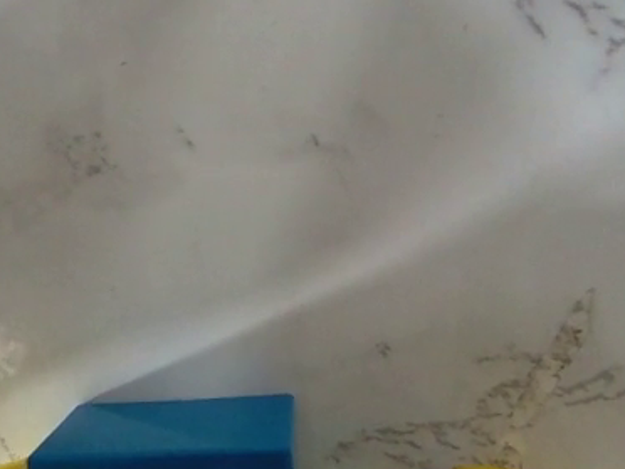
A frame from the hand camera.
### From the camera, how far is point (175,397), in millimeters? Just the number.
94

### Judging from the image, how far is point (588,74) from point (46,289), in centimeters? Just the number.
8.0

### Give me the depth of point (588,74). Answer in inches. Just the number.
3.6

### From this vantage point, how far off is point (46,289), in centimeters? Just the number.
9.2

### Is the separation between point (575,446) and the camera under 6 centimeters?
no

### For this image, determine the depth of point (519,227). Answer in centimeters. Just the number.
9.2

